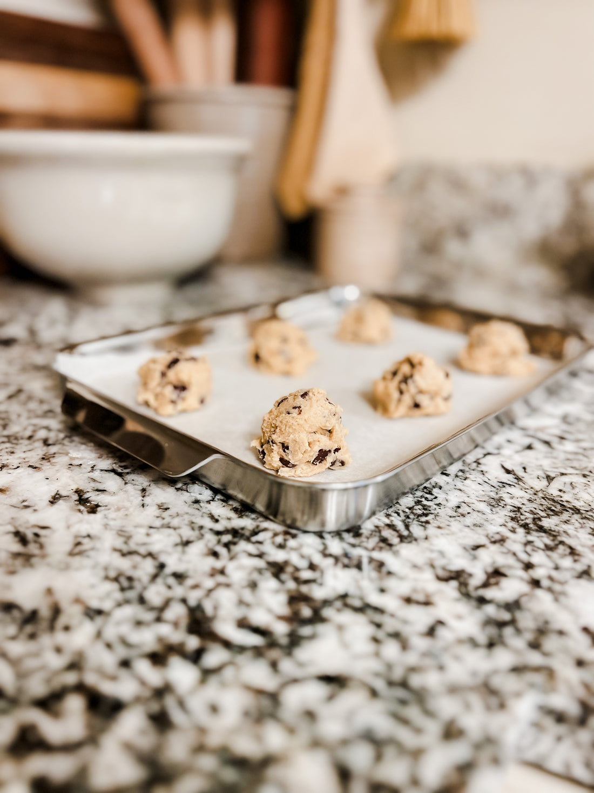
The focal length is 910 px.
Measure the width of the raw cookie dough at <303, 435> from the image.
4.6 cm wide.
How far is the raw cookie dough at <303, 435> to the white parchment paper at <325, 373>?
Roughly 16.0 cm in a straight line.
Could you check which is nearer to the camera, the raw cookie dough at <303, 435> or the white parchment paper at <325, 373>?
The raw cookie dough.
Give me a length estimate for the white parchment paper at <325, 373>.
Roughly 30.7 cm at its longest.
